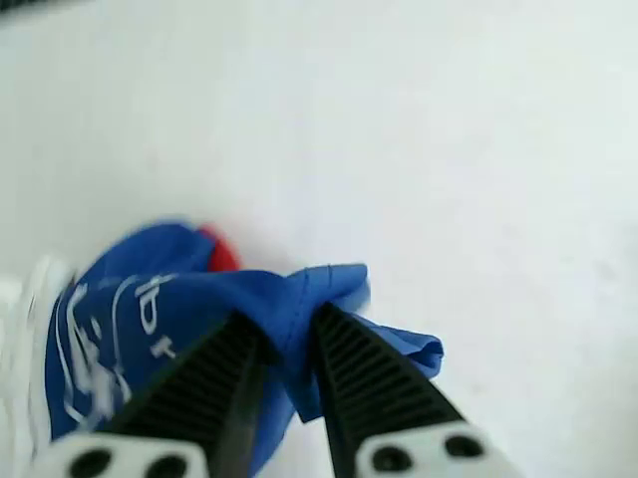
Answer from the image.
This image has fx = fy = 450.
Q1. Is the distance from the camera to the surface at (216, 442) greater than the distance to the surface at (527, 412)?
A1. no

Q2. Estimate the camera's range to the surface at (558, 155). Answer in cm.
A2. The z-distance from the camera to the surface at (558, 155) is 30.4 cm.

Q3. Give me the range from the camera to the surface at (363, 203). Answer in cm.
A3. The surface at (363, 203) has a depth from the camera of 32.4 cm.

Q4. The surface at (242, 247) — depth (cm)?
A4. The depth of the surface at (242, 247) is 33.6 cm.

